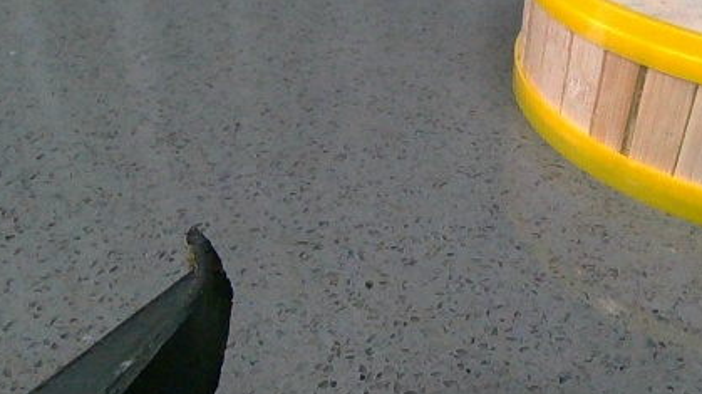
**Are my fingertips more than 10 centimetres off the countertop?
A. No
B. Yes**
A

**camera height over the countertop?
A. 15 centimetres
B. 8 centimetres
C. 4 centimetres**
A

